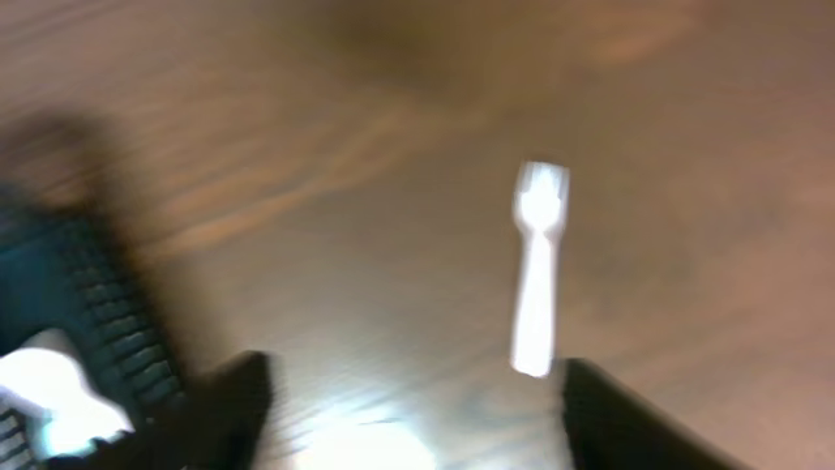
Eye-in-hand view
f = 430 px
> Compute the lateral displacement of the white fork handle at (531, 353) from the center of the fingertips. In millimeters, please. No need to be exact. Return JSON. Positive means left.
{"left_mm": -90}
